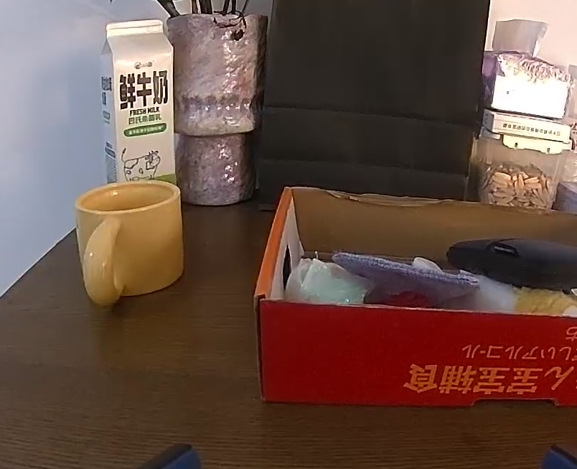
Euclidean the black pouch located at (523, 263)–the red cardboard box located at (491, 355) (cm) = 8.1
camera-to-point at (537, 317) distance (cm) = 28.1
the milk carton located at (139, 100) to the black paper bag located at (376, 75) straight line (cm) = 27.5
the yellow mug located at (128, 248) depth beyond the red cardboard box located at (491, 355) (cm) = 13.8
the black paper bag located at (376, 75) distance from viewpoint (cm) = 61.4
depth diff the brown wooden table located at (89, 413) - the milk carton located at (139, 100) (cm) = -28.2
